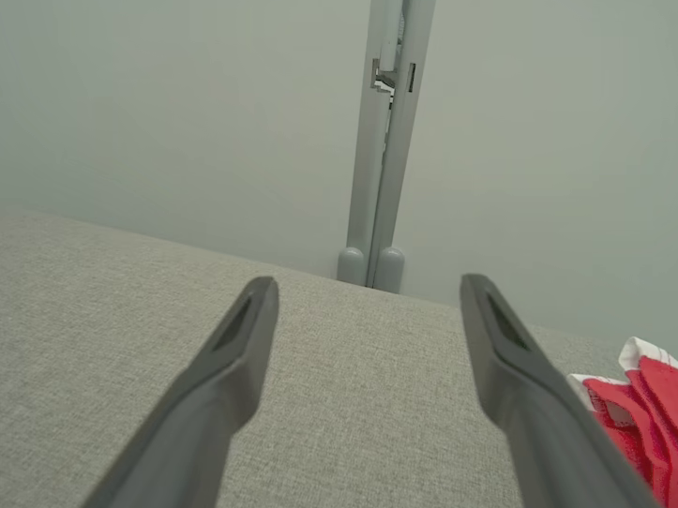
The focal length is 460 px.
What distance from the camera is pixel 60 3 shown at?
616 mm

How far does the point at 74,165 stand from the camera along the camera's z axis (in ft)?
2.39

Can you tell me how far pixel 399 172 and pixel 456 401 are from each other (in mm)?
415

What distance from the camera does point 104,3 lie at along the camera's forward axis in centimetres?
60.2

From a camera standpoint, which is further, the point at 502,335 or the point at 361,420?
the point at 361,420

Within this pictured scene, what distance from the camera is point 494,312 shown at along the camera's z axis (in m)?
0.09

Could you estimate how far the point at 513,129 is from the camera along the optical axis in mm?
565

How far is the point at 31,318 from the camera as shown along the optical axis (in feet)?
0.91

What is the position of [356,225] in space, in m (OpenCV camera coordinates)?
(0.026, -0.041, 0.663)

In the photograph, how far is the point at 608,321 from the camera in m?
0.65

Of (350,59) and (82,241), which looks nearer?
(82,241)

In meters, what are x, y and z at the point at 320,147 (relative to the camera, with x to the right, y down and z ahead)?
(-0.025, -0.144, 0.621)

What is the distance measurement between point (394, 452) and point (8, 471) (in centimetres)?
16.7

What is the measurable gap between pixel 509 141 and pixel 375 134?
6.70 inches

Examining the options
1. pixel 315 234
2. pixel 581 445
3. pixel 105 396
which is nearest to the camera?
pixel 581 445

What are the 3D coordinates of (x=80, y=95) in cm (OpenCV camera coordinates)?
(-37.8, -23.3, 67.1)

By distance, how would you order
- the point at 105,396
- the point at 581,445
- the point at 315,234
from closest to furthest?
the point at 581,445 → the point at 105,396 → the point at 315,234

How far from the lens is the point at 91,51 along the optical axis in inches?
25.05

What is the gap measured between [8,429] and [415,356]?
0.706 feet

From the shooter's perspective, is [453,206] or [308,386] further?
[453,206]

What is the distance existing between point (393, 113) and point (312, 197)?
16.1 cm

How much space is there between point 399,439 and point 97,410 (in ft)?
0.48

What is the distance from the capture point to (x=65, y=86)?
670mm
